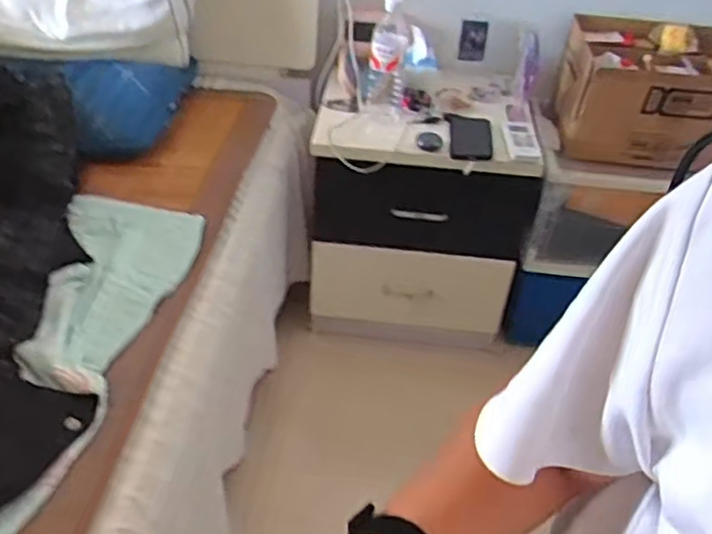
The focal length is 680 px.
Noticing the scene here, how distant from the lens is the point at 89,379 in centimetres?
77.3

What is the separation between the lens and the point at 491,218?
1355 mm

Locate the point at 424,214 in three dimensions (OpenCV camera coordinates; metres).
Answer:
(0.136, -0.104, 1.344)

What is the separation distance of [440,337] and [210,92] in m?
0.759

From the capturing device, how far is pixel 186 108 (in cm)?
136.1

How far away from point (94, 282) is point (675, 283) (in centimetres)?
80.9

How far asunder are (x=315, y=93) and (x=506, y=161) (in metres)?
0.532

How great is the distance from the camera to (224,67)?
1.514 meters

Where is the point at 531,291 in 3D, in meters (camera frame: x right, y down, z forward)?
(0.383, 0.053, 1.476)

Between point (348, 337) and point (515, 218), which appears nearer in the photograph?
point (515, 218)

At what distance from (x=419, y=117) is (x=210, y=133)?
1.379 ft

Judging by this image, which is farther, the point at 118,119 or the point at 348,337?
the point at 348,337

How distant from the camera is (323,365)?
1.556 metres

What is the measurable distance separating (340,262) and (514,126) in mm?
449

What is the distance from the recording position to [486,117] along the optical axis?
138.1 centimetres

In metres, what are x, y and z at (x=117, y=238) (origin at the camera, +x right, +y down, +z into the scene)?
(-0.352, -0.042, 1.000)

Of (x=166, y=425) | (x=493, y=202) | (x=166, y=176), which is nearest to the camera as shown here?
(x=166, y=425)

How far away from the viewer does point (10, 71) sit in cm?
125.5

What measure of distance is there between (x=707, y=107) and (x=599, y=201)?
0.832 ft

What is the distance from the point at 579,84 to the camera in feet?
4.815

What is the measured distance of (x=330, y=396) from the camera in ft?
5.106

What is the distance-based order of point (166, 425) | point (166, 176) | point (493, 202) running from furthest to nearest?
point (493, 202), point (166, 176), point (166, 425)
